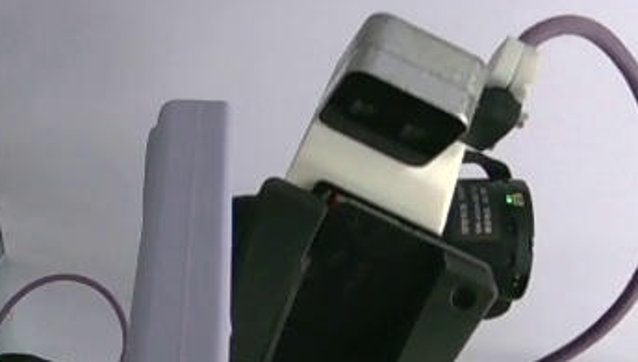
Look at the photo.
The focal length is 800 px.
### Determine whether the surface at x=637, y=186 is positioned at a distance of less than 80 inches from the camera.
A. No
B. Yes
B.

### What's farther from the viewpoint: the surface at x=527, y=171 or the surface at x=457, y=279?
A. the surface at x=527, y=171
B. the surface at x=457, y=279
A.

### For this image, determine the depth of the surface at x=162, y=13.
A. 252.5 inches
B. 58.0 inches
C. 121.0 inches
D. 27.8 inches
D.

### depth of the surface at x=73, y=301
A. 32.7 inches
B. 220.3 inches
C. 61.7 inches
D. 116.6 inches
A.

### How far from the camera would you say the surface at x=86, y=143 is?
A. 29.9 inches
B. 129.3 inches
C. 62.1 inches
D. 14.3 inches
A.

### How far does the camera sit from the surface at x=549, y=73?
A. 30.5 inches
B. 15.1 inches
A.

